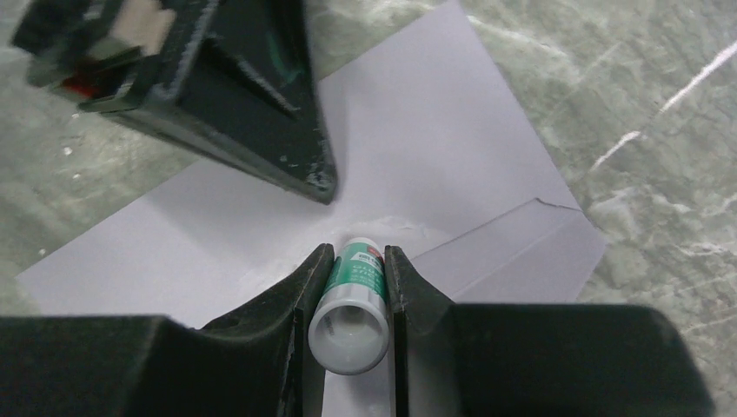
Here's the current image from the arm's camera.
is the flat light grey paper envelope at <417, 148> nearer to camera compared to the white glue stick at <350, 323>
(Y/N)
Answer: N
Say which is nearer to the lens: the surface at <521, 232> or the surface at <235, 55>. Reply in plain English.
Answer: The surface at <235, 55> is closer to the camera.
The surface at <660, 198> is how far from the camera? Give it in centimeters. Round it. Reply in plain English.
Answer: Close to 17 cm.
